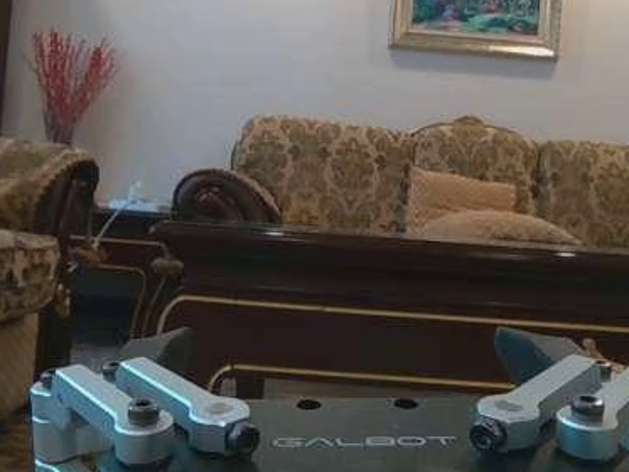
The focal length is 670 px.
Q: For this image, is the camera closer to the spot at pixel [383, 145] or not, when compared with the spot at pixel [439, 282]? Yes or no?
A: no
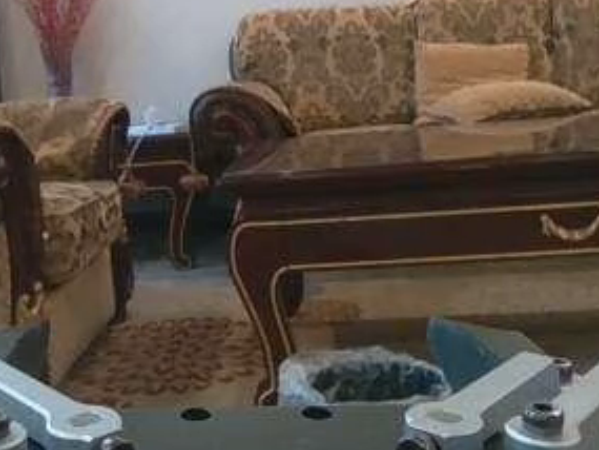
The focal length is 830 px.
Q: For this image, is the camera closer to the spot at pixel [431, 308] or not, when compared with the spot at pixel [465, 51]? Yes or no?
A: yes
